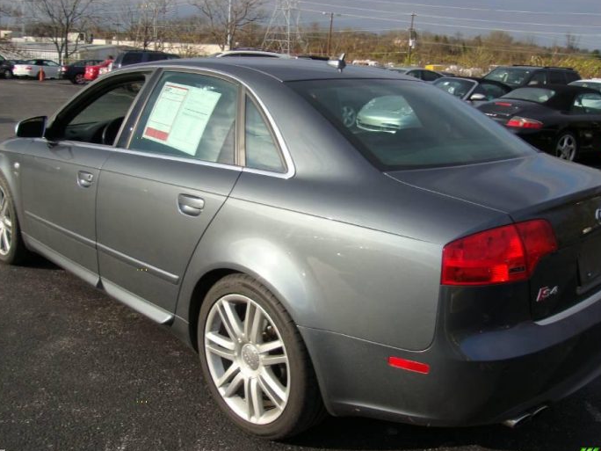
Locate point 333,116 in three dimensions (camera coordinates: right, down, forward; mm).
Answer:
(143, -473, 2568)

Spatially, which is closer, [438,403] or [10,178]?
[438,403]

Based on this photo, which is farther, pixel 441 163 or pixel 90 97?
pixel 90 97

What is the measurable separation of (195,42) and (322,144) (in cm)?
5208

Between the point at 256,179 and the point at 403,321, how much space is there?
914 mm

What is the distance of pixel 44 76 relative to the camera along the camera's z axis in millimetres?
40771

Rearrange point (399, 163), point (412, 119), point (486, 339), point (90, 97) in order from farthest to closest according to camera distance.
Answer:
point (90, 97) > point (412, 119) > point (399, 163) > point (486, 339)

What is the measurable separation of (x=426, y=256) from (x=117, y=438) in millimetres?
1538

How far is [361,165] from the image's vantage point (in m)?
2.33

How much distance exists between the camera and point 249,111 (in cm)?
274

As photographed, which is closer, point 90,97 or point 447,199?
point 447,199

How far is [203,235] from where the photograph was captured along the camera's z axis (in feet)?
8.63

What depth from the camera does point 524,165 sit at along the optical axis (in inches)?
105

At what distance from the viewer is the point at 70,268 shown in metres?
3.66

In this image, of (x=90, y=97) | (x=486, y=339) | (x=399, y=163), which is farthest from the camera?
(x=90, y=97)

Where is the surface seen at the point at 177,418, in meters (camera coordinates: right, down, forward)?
(-0.55, 0.87, 2.67)

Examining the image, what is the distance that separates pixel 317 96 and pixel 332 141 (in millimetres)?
374

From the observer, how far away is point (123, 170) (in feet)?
10.4

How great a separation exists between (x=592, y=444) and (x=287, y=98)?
2.00 metres

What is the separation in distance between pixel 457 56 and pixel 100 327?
61.0m

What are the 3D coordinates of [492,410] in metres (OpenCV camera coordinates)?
(0.67, 0.65, 2.07)

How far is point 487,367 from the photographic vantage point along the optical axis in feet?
6.46

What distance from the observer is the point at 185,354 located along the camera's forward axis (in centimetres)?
327
